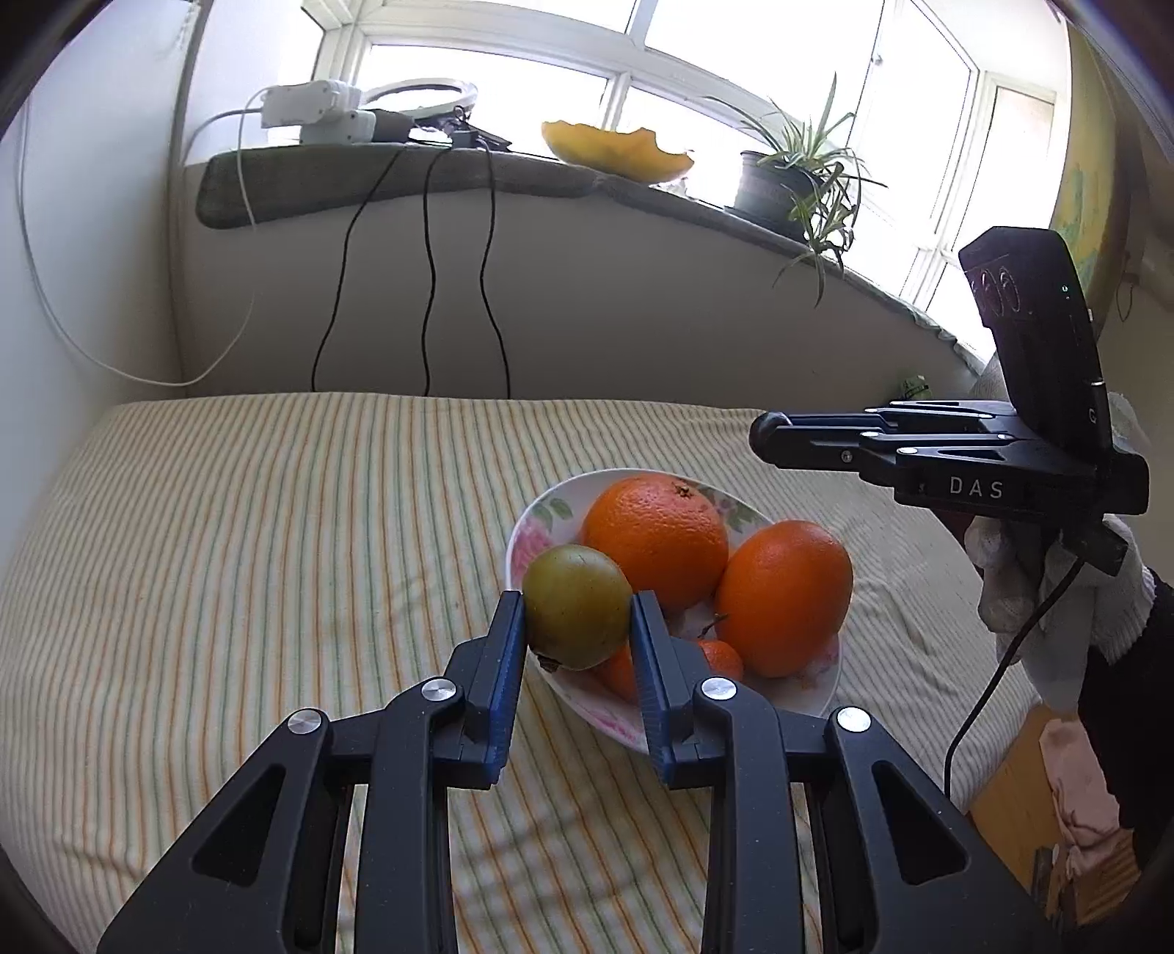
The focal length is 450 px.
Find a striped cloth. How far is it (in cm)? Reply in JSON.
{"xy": [226, 564], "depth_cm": 17.9}
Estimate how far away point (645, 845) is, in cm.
13.4
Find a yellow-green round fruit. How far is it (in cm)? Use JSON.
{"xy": [577, 597], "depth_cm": 11.0}
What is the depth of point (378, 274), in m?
0.378
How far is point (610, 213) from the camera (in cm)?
41.8
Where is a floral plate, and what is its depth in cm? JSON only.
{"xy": [552, 521], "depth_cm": 23.1}
